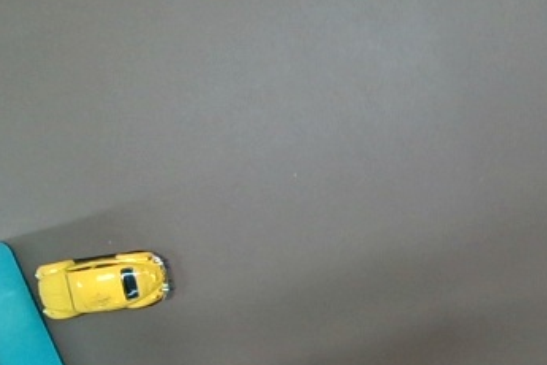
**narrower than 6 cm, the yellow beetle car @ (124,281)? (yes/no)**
yes

